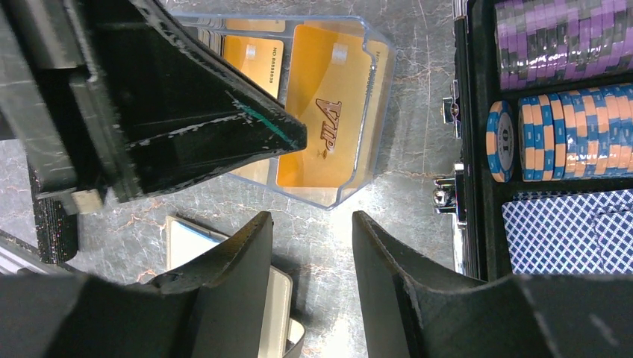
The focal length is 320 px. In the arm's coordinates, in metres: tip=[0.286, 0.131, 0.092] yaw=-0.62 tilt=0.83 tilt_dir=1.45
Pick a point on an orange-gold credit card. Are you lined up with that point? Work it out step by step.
Orange-gold credit card: pixel (331, 63)
Where the gripper would land, going straight down: (370, 185)
Error right in the picture ~ -0.018 m
Error up in the picture ~ 0.078 m
Picture right, in the arm's axes = (cos(yaw), sin(yaw)) = (cos(-0.62), sin(-0.62)) = (0.814, -0.581)
Picture up, in the arm's axes = (-sin(yaw), cos(yaw)) = (0.581, 0.814)
Move = error right * picture right + error up * picture up = -0.018 * (0.814, -0.581) + 0.078 * (0.581, 0.814) = (0.031, 0.074) m
New position = tip + move = (0.286, 0.131) + (0.031, 0.074) = (0.317, 0.205) m
Length of the move = sqrt(0.031**2 + 0.074**2) = 0.080 m
Lined up (within 0.02 m)? 0.080 >= 0.02, so no
